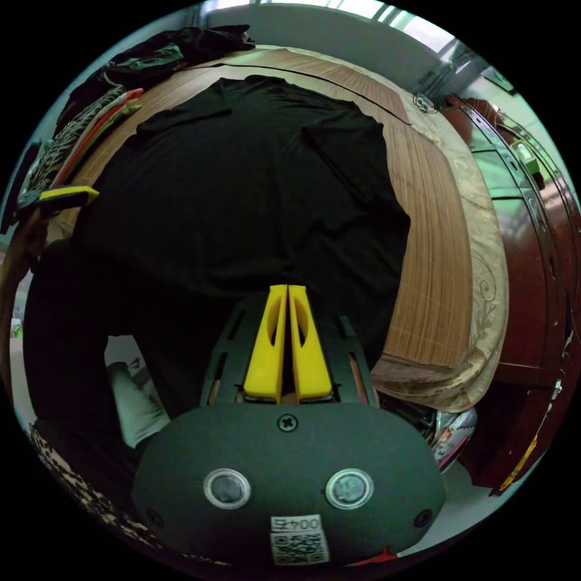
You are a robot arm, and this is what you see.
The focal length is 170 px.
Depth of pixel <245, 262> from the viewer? Estimated at 18.0 centimetres.
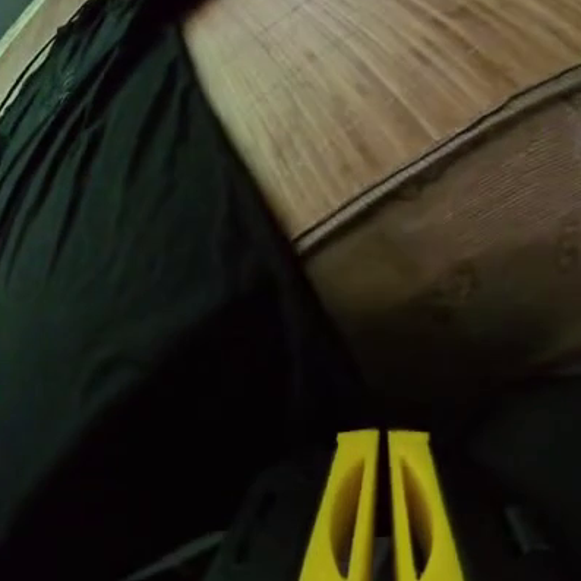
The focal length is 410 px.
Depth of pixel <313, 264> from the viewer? Estimated at 19.2 centimetres.
